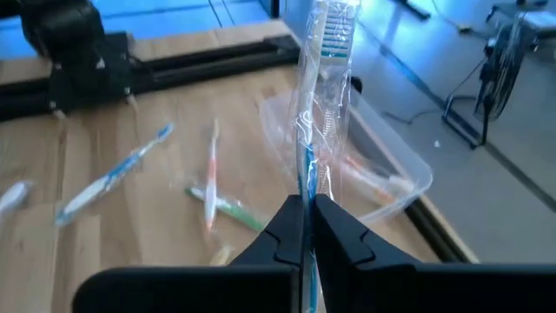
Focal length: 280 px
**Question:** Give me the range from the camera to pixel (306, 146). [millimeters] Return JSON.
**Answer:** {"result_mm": 100}

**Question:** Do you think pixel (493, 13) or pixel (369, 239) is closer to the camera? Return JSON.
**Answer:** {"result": "pixel (369, 239)"}

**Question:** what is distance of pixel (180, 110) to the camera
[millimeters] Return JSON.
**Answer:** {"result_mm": 462}

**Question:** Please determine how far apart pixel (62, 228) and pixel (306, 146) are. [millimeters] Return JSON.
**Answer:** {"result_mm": 358}

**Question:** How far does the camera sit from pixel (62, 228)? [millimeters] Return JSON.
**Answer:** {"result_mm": 324}

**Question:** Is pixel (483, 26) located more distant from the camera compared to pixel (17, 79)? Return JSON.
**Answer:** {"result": true}

